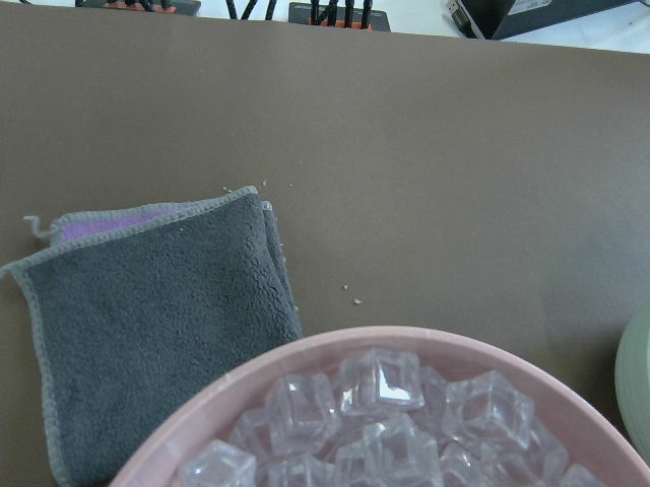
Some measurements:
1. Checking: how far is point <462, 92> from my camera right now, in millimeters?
319 mm
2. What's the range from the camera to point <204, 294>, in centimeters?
24.3 cm
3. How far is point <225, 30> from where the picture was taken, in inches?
12.3 in
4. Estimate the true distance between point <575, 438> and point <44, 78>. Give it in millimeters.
331 mm
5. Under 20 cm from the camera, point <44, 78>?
no
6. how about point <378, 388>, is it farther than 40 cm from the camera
no
